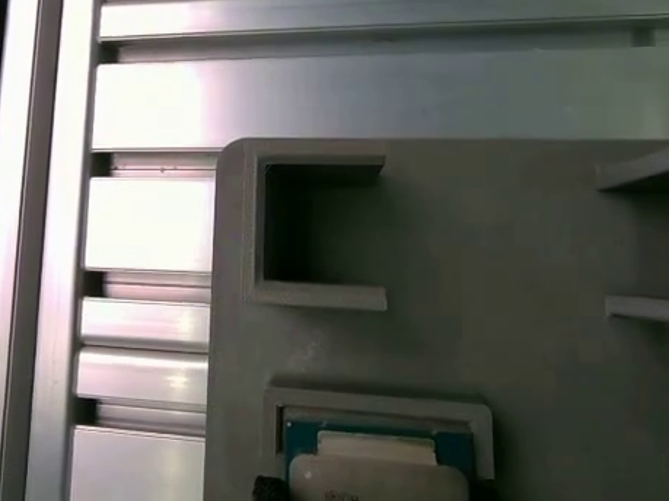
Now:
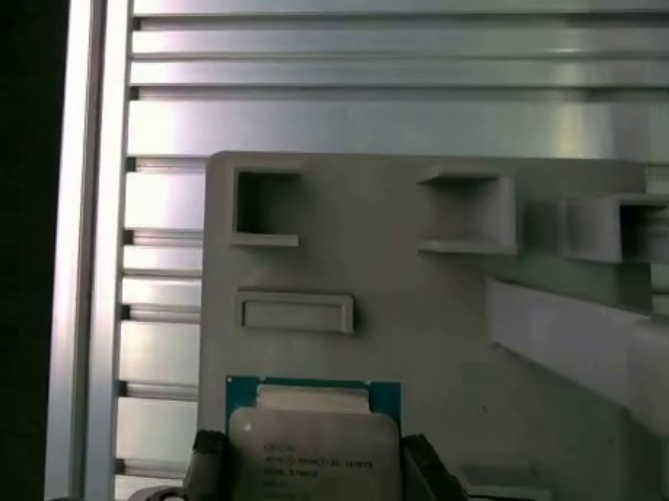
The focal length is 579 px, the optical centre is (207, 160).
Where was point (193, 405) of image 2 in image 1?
out of view
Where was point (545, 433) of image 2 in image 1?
out of view
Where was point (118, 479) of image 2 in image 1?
out of view
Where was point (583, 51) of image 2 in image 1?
out of view
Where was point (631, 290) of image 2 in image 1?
out of view
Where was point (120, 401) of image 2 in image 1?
out of view
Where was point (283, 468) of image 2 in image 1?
out of view
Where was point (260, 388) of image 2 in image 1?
on the gripper
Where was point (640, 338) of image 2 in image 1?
out of view
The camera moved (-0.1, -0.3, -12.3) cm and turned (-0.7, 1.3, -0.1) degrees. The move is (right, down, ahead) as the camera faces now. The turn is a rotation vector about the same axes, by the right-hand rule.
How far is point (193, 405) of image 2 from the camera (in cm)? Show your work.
Same point in image 1: out of view, so can't triangulate
Depth ≈ 29.2 cm
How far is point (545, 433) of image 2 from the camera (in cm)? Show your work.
Same point in image 1: out of view, so can't triangulate
Depth ≈ 27.4 cm
